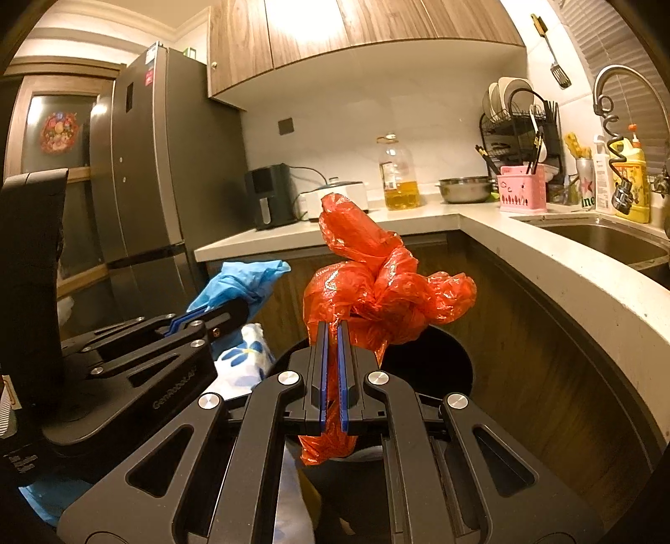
> What's the z-distance of point (200, 140) from the camera? [millimetres] Leave out the unit.
945
> For this image, determine the depth of point (147, 173). [millimetres] Leave out the unit.
739
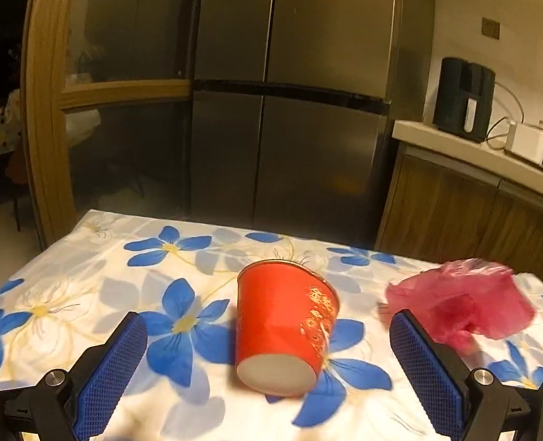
> What's the z-distance of point (220, 396) from the camera? [millimetres] Leave out the unit.
165
> For this image, determine the depth of point (52, 89). [millimetres] Leave out the unit.
622
